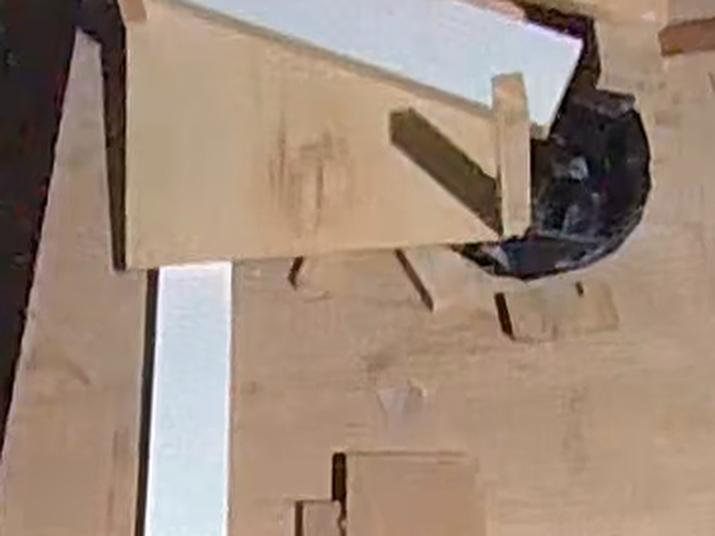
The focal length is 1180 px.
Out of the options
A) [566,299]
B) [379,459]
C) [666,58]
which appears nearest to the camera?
[379,459]

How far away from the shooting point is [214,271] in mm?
789

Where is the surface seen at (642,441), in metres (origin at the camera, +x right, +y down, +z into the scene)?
(0.180, 0.109, 0.739)

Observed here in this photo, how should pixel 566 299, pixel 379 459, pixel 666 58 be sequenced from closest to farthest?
pixel 379 459 → pixel 566 299 → pixel 666 58

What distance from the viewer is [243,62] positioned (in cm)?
82.0

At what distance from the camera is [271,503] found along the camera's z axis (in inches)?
28.17

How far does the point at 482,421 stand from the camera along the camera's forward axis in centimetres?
74.1

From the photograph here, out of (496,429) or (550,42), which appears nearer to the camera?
(496,429)

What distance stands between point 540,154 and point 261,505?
303mm

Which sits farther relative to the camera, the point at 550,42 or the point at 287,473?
the point at 550,42

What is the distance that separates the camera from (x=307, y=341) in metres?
0.78

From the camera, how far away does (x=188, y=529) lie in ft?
2.27

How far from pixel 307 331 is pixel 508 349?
0.435ft

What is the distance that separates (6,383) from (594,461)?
0.37 meters

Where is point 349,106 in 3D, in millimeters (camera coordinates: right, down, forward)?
(-5, -112, 820)

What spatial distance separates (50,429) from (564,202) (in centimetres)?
36.5

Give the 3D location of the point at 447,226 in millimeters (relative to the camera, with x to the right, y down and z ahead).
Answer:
(61, -29, 804)

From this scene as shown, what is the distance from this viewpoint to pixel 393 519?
689 millimetres

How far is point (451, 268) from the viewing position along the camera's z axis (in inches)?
31.56

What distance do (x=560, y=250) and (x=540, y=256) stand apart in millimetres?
16

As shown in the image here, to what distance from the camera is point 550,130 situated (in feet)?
2.67

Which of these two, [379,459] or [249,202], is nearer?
[379,459]

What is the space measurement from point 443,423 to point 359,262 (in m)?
0.13
